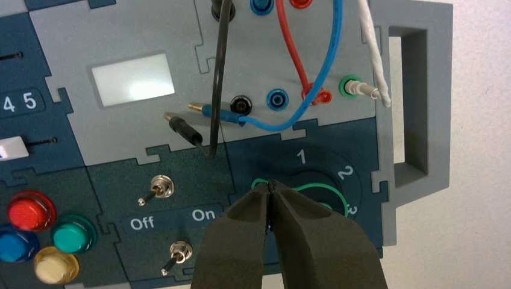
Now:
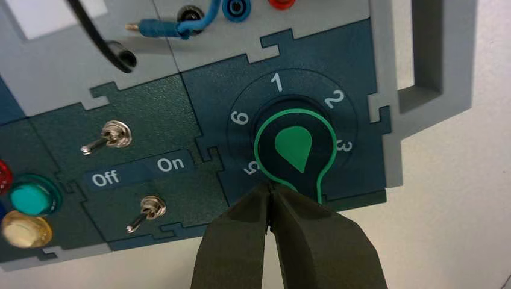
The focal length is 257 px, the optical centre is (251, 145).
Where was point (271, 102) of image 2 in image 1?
[295, 171]
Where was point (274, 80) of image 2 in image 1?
[299, 155]
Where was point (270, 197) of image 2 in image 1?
on the gripper
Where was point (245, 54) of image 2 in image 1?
[279, 133]
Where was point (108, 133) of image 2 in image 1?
[156, 186]
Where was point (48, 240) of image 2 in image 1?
[73, 277]
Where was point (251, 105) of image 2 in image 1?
[279, 172]
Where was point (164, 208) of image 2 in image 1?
[191, 253]
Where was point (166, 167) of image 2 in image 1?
[199, 217]
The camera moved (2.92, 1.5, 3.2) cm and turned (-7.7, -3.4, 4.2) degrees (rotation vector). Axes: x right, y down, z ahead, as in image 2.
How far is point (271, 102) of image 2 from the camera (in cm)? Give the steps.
Same point in image 1: (295, 171)
Lens distortion: small
Without the rotation = (295, 171) rotated by (7.7, 3.4, -4.2) degrees = (311, 133)
Disparity in x = 311 - 271 = 40 px
Pixels from centre = 311 - 251 = 60 px
Depth = (focal length * move right - pixels from centre * move ahead) / disparity = (257 * 2.92 - 60 * 3.2) / 40 = (750.44 - 192) / 40 = 558.44 / 40 = 14.0 cm
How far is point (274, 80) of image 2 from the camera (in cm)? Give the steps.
Same point in image 1: (299, 155)
Lens distortion: small
Without the rotation = (299, 155) rotated by (7.7, 3.4, -4.2) degrees = (315, 116)
Disparity in x = 315 - 274 = 41 px
Pixels from centre = 315 - 251 = 64 px
Depth = (focal length * move right - pixels from centre * move ahead) / disparity = (257 * 2.92 - 64 * 3.2) / 41 = (750.44 - 204.8) / 41 = 545.64 / 41 = 13.3 cm
